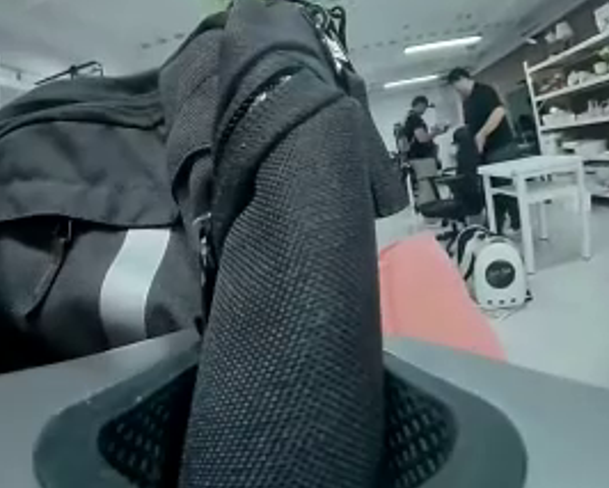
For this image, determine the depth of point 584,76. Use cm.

314 cm.

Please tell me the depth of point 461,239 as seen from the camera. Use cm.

243 cm.

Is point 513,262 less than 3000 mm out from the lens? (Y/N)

Y.

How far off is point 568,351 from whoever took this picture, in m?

1.51 m.

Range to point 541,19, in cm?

382 cm.

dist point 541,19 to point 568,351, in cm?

491 cm.

